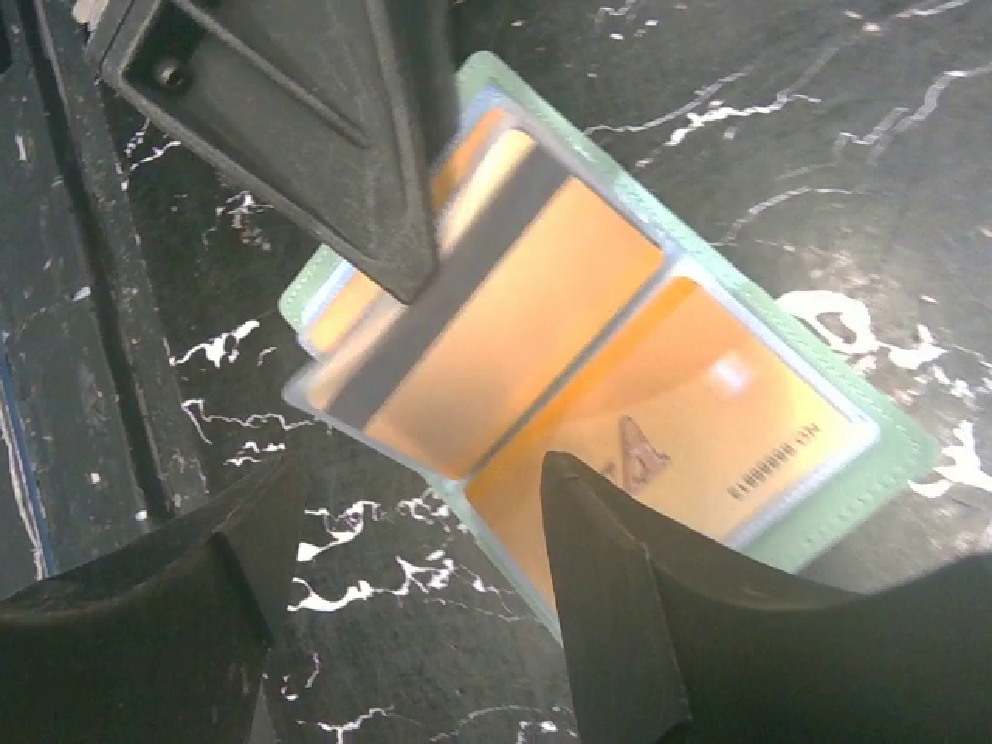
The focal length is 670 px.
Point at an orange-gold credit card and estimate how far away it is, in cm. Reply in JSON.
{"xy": [445, 365], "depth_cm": 17.2}
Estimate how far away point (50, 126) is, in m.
0.287
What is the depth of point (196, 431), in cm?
25.1
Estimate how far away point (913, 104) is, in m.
0.153
